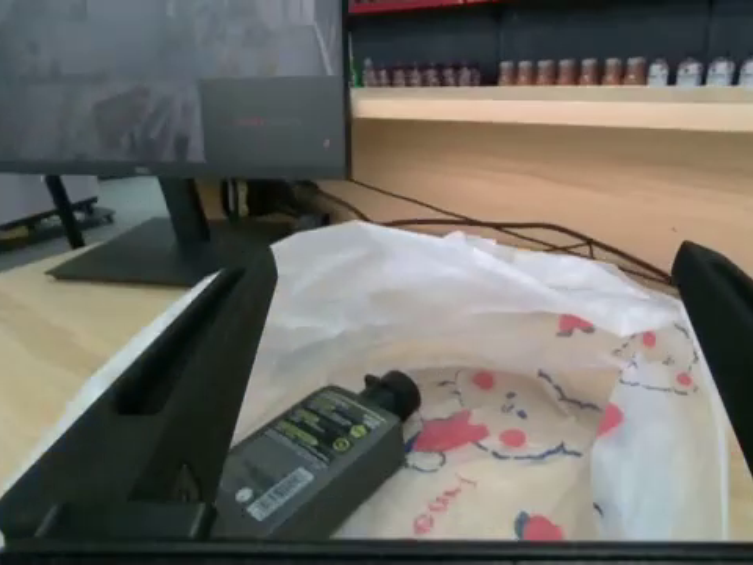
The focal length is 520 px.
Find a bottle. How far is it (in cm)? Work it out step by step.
Location: (314, 462)
Endpoints: (282, 412), (352, 511)
Size in pixels = √((352 − 282)² + (511 − 412)²) = 121 px
Actual size ≈ 6.8 cm
Distance from the camera = focal length × actual size ÷ size in pixels = 520 × 6.8 ÷ 121 = 29.2 cm
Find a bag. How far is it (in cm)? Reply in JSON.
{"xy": [565, 429], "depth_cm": 32.4}
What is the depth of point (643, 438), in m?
0.250
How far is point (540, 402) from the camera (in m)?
0.347
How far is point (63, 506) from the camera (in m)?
0.061
